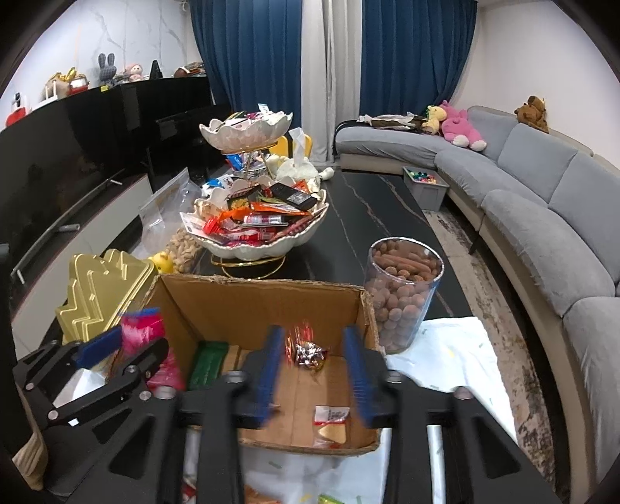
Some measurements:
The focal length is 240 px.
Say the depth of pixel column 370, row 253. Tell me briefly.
It's roughly 27.9 centimeters from the lens.

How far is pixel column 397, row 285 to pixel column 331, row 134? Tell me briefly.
Around 230.1 centimeters.

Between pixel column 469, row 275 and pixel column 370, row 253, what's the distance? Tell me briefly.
My estimate is 100.6 centimeters.

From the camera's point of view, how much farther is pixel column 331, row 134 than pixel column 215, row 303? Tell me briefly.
Around 186.5 centimeters, I think.

